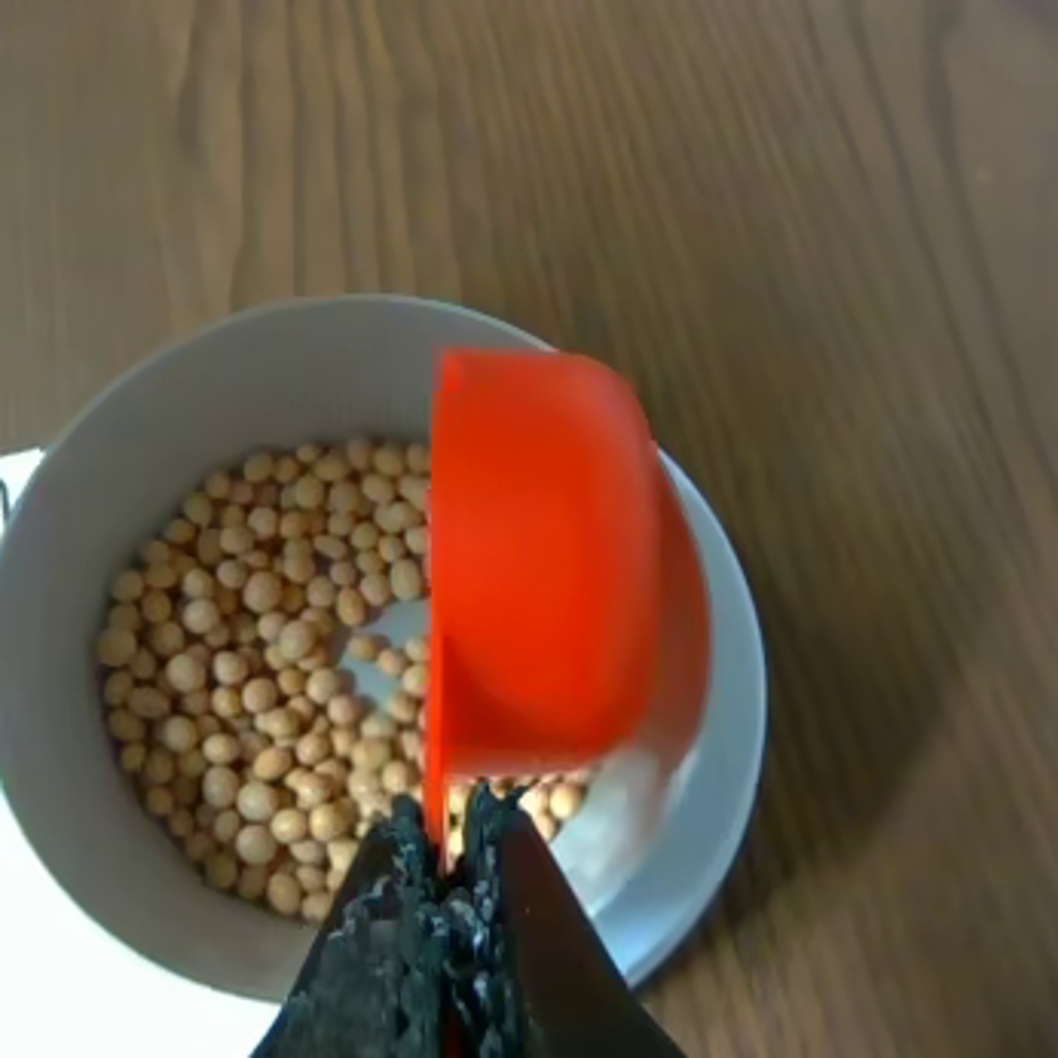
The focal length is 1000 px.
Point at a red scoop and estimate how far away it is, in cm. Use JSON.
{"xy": [558, 567], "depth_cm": 12.2}
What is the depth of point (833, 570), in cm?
24.4
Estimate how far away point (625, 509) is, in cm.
12.5
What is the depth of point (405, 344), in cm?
18.5
